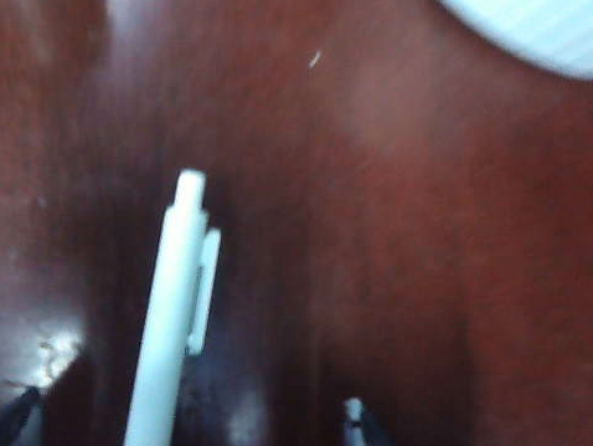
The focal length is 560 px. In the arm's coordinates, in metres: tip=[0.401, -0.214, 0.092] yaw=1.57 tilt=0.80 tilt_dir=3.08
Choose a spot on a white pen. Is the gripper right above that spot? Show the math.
White pen: at (165, 349)
Where the gripper would land: (193, 398)
Offset right in the image ≈ -0.006 m
Offset up in the image ≈ 0.010 m
Image right, in the arm's axes = (cos(yaw), sin(yaw)) = (cos(1.57), sin(1.57)) = (0.001, 1.000)
Image up, in the arm's axes = (-sin(yaw), cos(yaw)) = (-1.000, 0.001)
Move = offset right * image right + offset up * image up = -0.006 * (0.001, 1.000) + 0.010 * (-1.000, 0.001) = (-0.010, -0.006) m
Target = tip + move = (0.401, -0.214) + (-0.010, -0.006) = (0.391, -0.220) m
Distance to move = sqrt((-0.010)^2 + (-0.006)^2) = 0.012 m
Lined up (within 0.02 m)? 0.012 < 0.02, so yes
